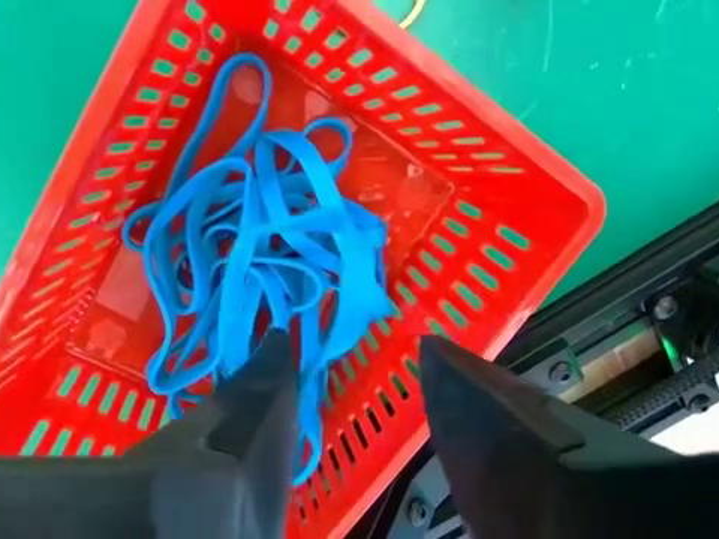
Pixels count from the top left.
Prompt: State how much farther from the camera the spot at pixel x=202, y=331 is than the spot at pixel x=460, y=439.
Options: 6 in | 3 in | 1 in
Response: 3 in

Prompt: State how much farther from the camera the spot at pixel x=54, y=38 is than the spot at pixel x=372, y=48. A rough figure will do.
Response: 1 in

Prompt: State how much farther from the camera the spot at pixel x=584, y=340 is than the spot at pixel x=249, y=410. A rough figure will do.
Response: 5 in

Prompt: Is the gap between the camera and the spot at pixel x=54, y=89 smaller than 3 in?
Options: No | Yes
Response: No

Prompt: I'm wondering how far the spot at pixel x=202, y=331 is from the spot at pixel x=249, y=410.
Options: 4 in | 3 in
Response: 4 in

